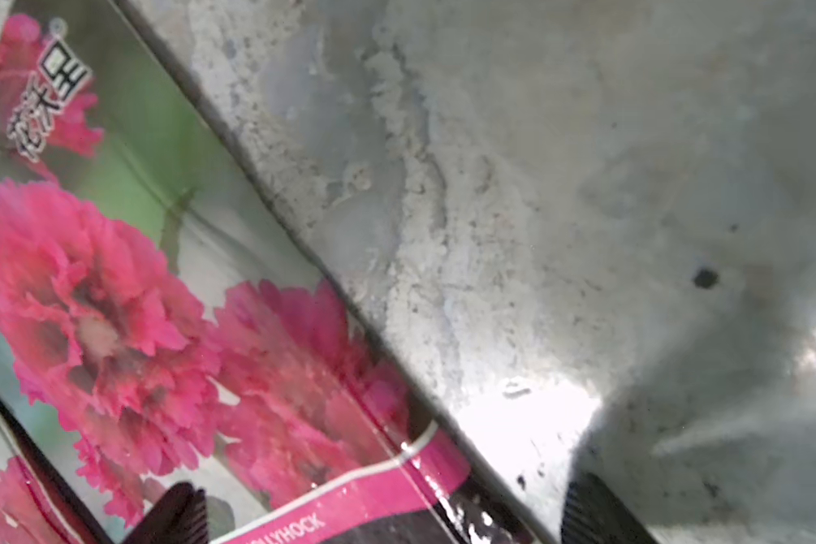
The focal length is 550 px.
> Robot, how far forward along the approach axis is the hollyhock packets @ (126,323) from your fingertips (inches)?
1.3
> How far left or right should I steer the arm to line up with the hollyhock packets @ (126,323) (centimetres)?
5.5 left
